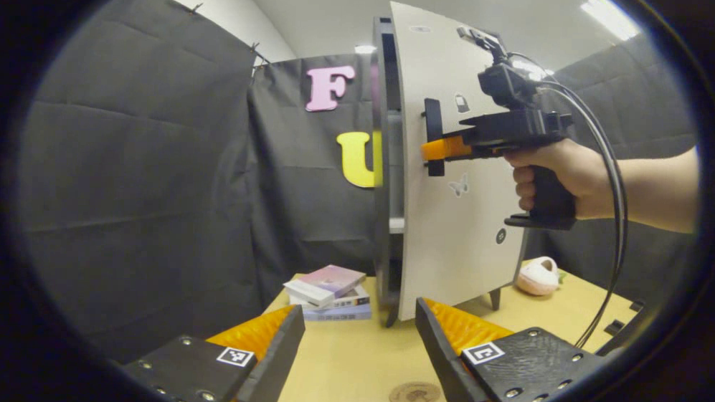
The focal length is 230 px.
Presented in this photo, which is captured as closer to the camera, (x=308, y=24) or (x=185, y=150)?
(x=185, y=150)

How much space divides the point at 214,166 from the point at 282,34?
2.528m

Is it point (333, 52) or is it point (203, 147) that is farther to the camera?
point (333, 52)

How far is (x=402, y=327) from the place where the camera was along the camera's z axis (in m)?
0.598

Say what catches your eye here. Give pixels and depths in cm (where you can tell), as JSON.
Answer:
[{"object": "cabinet", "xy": [384, 168], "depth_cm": 49.7}, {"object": "table", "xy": [353, 361]}]

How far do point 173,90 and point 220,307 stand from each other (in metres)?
1.106

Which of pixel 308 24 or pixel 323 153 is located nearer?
pixel 323 153

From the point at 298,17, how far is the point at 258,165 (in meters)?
2.284

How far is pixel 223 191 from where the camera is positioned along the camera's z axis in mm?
953

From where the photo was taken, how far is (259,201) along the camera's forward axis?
3.681 feet

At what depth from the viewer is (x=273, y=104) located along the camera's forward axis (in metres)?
1.154

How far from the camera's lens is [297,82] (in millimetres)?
1186

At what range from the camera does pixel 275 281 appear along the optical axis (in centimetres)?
114.2

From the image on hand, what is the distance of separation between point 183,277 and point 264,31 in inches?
103.94

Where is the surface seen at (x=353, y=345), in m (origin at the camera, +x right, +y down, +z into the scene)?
(-0.009, 0.455, 0.514)

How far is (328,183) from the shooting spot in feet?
3.744

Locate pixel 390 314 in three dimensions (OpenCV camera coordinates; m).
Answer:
(0.100, 0.393, 0.611)

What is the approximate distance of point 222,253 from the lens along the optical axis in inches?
36.01
